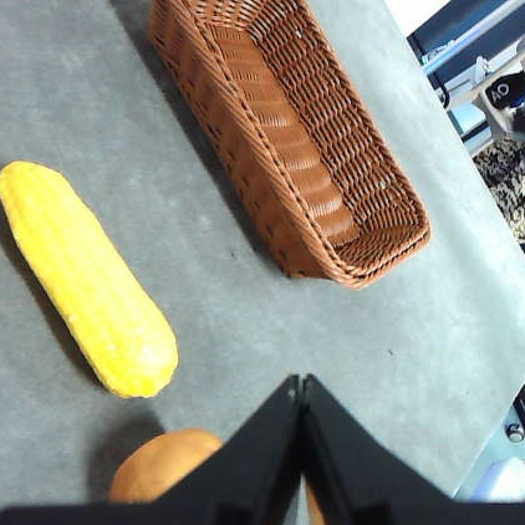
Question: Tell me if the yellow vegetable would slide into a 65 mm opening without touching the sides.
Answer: yes

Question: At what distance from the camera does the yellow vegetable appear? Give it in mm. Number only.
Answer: 268

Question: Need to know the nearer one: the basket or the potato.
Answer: potato

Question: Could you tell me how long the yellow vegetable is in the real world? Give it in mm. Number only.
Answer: 135

